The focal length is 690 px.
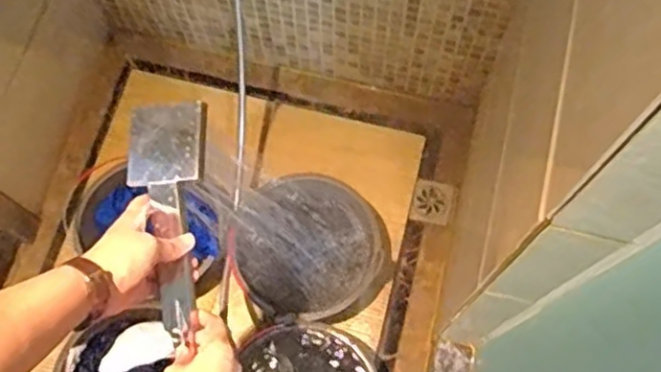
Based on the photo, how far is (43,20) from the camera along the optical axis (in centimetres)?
137.1

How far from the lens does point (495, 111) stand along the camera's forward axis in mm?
1441

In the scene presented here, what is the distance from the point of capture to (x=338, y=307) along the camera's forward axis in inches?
49.76

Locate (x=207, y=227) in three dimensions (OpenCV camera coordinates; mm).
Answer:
(-235, 79, 1311)

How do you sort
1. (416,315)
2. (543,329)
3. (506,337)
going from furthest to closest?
(416,315), (506,337), (543,329)

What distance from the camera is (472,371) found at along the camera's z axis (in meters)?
1.281

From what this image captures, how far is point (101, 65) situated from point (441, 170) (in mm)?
816

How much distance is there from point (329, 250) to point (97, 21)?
749 millimetres

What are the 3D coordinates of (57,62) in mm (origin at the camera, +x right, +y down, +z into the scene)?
(-569, -257, 1436)

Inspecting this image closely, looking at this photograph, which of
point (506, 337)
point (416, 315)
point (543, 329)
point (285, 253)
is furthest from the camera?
point (416, 315)

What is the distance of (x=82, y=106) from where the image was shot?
1536 mm

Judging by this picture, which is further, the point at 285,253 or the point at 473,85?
the point at 473,85

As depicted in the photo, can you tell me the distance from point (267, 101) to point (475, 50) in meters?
0.489

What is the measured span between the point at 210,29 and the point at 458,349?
0.871 meters

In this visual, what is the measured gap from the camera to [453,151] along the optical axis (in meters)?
1.554

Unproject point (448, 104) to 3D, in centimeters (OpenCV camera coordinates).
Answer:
(27.1, -18.5, 157.3)

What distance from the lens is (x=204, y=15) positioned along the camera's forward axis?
1.504 m

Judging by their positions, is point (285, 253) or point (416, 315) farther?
point (416, 315)

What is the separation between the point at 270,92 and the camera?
1.608 metres

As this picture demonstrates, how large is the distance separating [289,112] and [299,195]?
28.6 centimetres

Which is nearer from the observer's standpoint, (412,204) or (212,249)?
(212,249)

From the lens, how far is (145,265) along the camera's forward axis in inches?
23.62

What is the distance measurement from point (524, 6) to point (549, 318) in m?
0.544
